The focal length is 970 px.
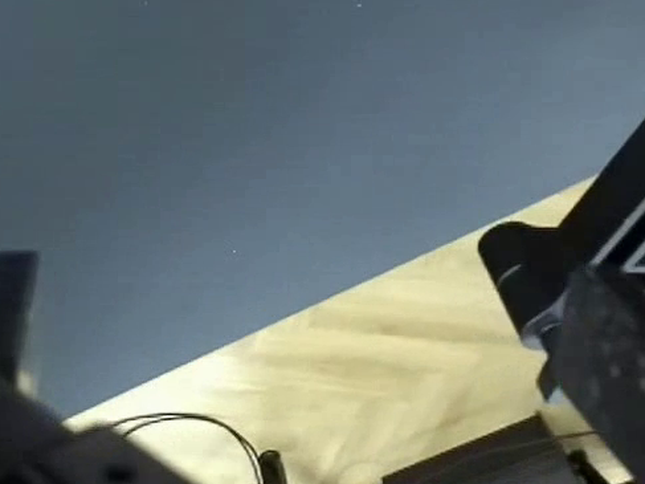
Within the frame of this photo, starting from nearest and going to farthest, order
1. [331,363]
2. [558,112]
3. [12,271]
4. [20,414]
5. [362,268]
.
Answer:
1. [20,414]
2. [12,271]
3. [558,112]
4. [362,268]
5. [331,363]

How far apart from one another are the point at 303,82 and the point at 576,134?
0.18m

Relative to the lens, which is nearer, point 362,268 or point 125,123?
point 125,123

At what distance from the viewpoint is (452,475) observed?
7.125 feet

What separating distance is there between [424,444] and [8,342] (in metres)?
2.17

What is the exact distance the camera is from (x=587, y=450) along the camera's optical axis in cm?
221.1

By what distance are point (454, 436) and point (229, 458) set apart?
1.601ft

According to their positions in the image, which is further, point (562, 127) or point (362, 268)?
point (362, 268)

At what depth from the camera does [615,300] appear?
0.514 feet

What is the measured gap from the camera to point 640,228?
15.48 inches

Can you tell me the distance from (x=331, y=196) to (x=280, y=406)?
147.7 cm

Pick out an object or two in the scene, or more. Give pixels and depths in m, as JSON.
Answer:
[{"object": "table", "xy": [199, 69], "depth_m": 0.534}]

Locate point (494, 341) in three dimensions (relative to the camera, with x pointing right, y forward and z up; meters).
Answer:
(0.325, 2.037, -0.193)

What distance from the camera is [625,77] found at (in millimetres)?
601

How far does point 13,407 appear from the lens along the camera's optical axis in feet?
0.35

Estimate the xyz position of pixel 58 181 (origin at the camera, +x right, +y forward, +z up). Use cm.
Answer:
(-15.7, 56.5, 3.6)

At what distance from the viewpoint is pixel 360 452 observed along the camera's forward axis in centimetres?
221.2

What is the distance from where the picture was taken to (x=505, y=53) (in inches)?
22.44
